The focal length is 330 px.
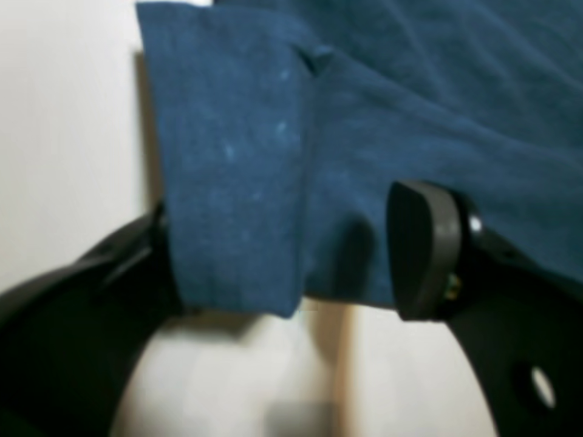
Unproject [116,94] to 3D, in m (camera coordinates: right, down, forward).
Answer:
(-0.060, -0.043, 0.117)

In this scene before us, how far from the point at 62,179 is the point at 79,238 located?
0.81 inches

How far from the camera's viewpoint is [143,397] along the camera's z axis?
0.125 meters

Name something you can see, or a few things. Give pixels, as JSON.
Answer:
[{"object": "t-shirt", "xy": [238, 182]}]

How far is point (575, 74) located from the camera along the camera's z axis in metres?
0.184

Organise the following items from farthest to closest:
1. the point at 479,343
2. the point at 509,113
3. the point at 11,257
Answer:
1. the point at 509,113
2. the point at 11,257
3. the point at 479,343

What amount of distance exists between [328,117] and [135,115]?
69 millimetres

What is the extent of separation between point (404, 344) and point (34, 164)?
0.548 feet

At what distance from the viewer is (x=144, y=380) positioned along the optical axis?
4.89 inches

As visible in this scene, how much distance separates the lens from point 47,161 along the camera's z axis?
112 millimetres

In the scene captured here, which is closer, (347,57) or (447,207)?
(447,207)

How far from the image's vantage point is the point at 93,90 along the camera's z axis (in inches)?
4.51

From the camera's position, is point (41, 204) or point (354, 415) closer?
point (41, 204)

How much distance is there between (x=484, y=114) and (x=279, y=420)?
162 mm

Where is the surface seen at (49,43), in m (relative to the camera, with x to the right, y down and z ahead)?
(-0.079, -0.057, 0.110)

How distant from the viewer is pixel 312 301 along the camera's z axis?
0.139 metres

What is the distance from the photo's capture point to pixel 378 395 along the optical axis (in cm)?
15.4

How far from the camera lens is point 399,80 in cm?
13.1
